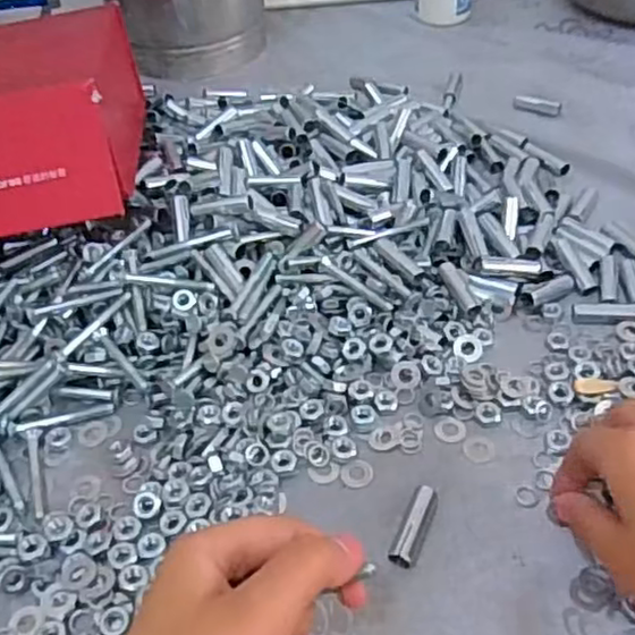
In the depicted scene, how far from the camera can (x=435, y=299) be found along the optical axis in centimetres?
45.2

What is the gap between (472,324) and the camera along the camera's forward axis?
0.446 m

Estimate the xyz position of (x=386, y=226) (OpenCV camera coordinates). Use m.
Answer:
(0.045, -0.061, 0.495)

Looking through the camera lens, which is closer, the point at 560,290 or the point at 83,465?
the point at 83,465

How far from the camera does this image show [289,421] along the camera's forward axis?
401mm

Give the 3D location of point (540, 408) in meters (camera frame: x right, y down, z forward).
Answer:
(0.119, 0.049, 0.401)

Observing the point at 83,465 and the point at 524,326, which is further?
the point at 524,326

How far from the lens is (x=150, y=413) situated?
0.415 meters

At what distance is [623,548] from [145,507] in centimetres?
21.7

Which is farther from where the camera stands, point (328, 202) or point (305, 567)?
point (328, 202)

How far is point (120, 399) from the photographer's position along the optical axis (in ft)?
1.394

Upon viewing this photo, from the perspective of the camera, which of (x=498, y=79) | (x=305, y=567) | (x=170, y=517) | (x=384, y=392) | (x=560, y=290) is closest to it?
(x=305, y=567)

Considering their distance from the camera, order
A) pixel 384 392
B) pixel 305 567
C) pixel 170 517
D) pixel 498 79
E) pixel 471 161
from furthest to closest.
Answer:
pixel 498 79 > pixel 471 161 > pixel 384 392 > pixel 170 517 > pixel 305 567

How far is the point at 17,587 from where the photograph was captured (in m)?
0.347

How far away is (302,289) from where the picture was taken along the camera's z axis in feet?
1.504

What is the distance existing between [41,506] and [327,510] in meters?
0.144

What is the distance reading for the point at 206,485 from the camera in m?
0.376

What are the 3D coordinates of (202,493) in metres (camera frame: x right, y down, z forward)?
(-0.057, 0.087, 0.374)

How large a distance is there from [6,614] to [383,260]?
0.918 feet

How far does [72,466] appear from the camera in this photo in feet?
1.315

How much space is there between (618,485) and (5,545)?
27.7 cm

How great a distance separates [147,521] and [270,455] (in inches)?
2.66

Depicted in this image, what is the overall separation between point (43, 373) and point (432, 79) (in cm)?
43.8
